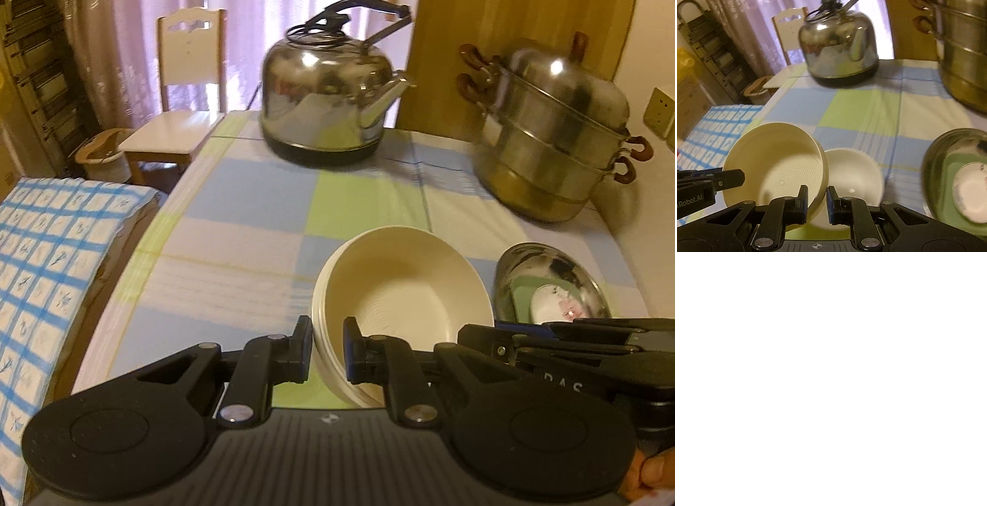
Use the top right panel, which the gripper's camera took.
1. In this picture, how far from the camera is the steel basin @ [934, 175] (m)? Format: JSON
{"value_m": 0.229}
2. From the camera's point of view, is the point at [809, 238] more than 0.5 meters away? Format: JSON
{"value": false}
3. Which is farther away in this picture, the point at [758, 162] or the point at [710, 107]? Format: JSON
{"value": "point at [710, 107]"}
